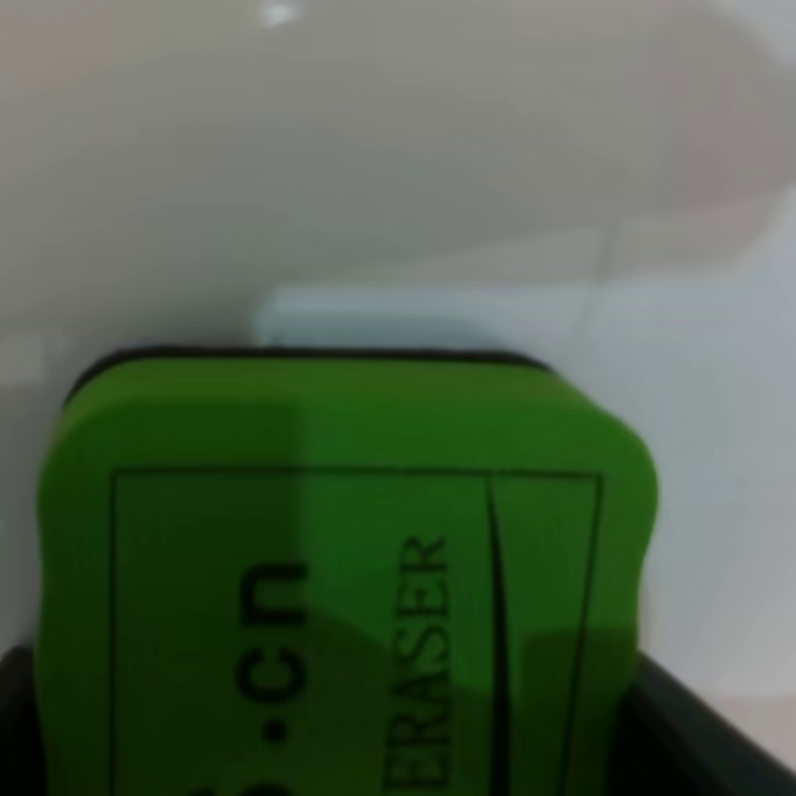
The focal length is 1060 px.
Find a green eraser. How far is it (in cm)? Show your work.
Pixel: (342, 581)
Edge pixels: (44, 596), (635, 596)
Size in pixels = 635 − 44 = 591 px
Physical size ≈ 5.8 cm
Depth = focal length × physical size / size in pixels = 1060 × 5.8 / 591 = 10.4 cm
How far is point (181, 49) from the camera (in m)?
0.111
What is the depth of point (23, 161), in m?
0.112
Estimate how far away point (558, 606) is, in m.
0.105
